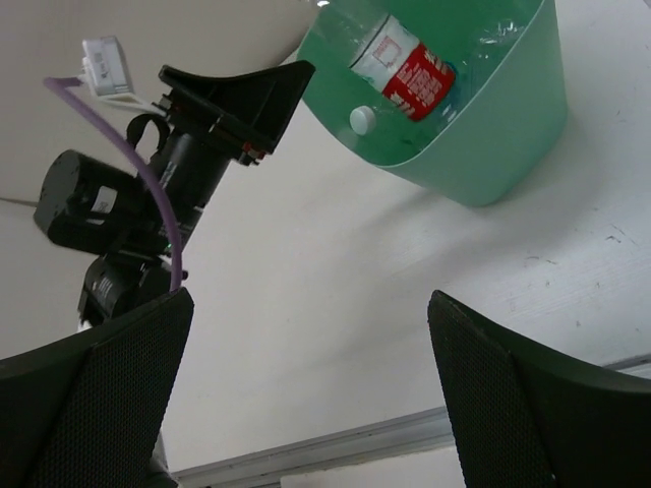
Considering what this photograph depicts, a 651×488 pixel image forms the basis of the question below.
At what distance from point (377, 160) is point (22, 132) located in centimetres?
76.9

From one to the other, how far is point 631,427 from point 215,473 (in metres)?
0.913

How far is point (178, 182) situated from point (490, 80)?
26.2cm

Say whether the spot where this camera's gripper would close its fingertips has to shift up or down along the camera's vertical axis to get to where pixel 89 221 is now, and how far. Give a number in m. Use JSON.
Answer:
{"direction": "up", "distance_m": 0.039}

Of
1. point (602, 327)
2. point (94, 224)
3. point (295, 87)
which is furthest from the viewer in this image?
point (602, 327)

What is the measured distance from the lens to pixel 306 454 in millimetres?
678

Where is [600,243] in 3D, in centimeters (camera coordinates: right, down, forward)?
(32.1, -0.8, 46.0)

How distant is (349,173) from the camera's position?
0.682 metres

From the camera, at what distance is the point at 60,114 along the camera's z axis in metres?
0.772

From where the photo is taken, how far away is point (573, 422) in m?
0.062

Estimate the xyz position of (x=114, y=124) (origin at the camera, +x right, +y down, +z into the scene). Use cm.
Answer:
(-44.9, -26.7, 83.9)

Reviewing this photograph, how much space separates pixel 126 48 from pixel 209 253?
0.422 meters

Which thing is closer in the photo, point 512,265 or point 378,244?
point 512,265

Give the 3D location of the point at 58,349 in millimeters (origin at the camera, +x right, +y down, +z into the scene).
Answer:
(-60, 22, 88)

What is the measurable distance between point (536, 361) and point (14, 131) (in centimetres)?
98.7

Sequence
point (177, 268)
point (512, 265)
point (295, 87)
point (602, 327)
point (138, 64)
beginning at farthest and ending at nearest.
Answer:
1. point (138, 64)
2. point (512, 265)
3. point (602, 327)
4. point (177, 268)
5. point (295, 87)

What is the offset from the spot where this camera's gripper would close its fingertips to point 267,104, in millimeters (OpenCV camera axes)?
(-42, -135, 174)

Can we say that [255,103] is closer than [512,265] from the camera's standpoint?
Yes

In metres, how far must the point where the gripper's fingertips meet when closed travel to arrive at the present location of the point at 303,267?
0.574

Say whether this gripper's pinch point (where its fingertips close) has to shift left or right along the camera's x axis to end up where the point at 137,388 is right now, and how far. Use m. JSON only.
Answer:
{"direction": "left", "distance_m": 0.045}

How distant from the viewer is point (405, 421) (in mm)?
581

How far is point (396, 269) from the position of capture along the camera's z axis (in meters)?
0.614

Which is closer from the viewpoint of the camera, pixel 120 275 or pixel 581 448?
pixel 581 448

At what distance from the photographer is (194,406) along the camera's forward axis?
0.868 meters

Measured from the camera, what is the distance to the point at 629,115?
45.6cm

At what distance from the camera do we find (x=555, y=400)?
67 mm

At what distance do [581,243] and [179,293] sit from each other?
48.8 cm
